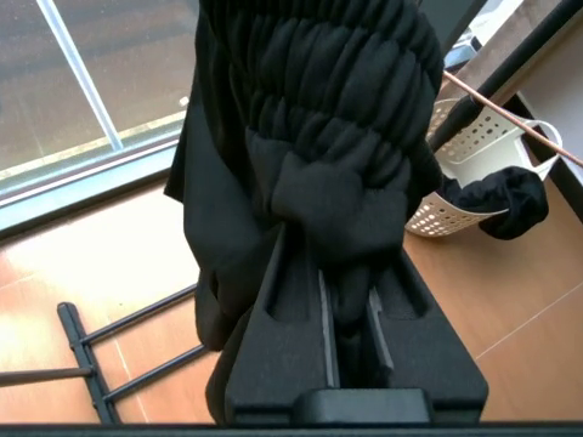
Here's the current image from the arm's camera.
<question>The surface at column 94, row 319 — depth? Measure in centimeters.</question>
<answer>about 115.4cm</answer>
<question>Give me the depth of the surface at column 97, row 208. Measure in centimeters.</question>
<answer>about 128.4cm</answer>
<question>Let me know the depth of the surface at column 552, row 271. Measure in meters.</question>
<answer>about 1.422m</answer>
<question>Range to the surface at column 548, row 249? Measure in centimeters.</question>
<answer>about 145.2cm</answer>
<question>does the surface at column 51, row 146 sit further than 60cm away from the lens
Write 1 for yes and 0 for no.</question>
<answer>1</answer>
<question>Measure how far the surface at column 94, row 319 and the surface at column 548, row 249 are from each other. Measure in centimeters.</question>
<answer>about 158.3cm</answer>
